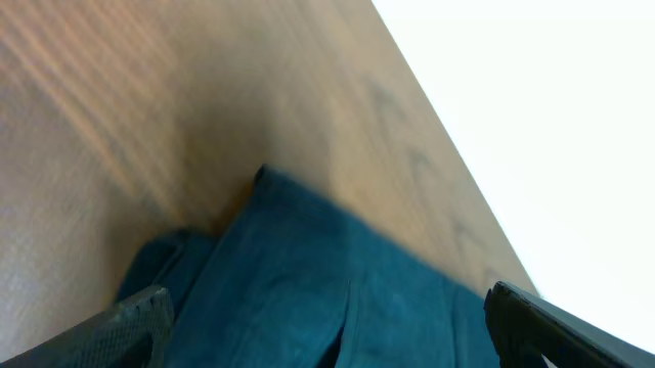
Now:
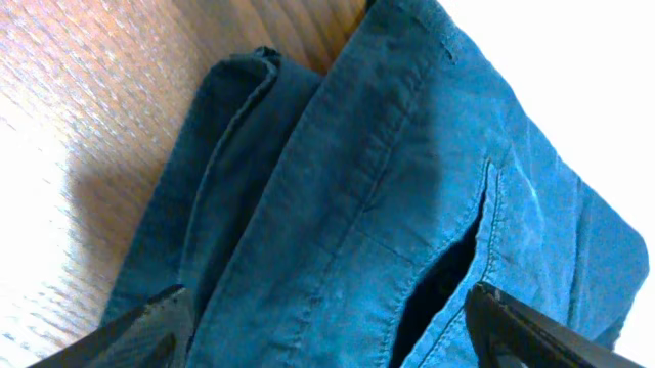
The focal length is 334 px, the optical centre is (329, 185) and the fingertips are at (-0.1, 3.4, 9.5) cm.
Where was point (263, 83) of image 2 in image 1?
[175, 254]
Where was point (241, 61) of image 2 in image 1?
[160, 242]
